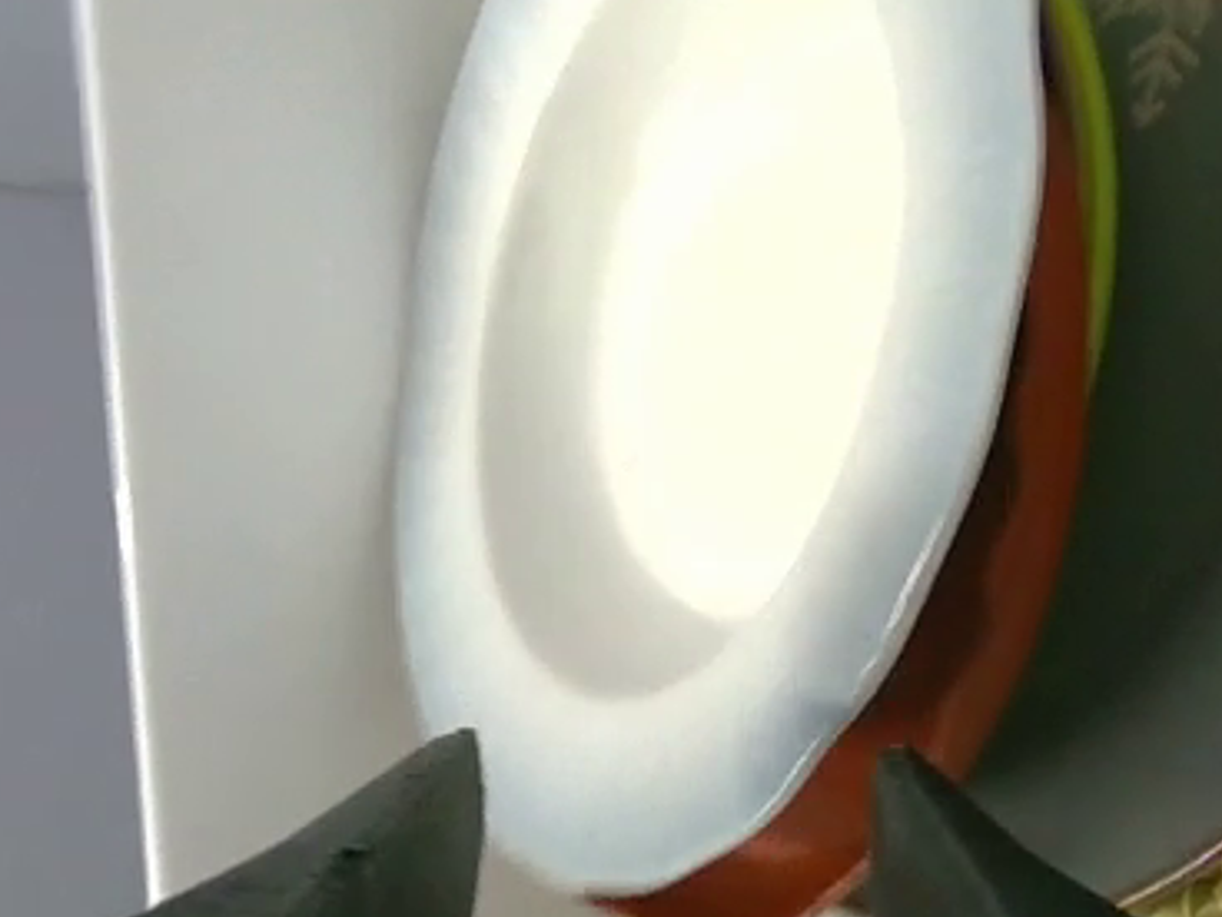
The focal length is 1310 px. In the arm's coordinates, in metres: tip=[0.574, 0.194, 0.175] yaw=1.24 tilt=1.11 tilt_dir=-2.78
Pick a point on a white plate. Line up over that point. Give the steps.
White plate: at (738, 174)
Where the gripper would land: (1083, 698)
Offset right in the picture: about -0.064 m
Offset up in the picture: about 0.085 m
Picture right, in the arm's axes = (cos(yaw), sin(yaw)) = (cos(1.24), sin(1.24)) = (0.325, 0.946)
Picture up, in the arm's axes = (-sin(yaw), cos(yaw)) = (-0.946, 0.325)
Move = offset right * picture right + offset up * picture up = -0.064 * (0.325, 0.946) + 0.085 * (-0.946, 0.325) = (-0.101, -0.033) m
Goal = tip + move = (0.574, 0.194) + (-0.101, -0.033) = (0.473, 0.161) m
Length of the move = sqrt((-0.101)^2 + (-0.033)^2) = 0.106 m
Lined up before moving (within 0.02 m)? 0.106 >= 0.02, so no
